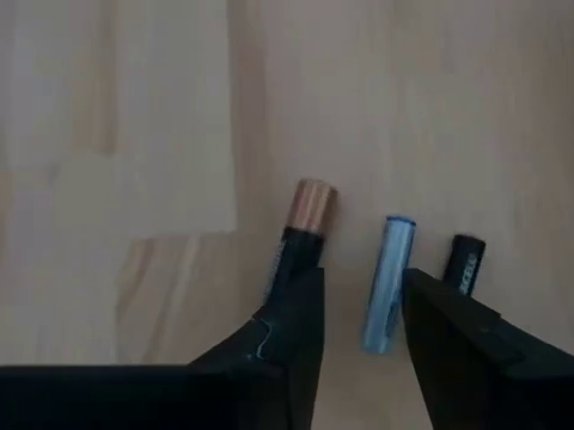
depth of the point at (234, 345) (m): 0.06
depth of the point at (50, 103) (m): 0.16
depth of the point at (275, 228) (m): 0.14
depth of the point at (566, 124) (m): 0.12
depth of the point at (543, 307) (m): 0.12
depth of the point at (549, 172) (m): 0.12
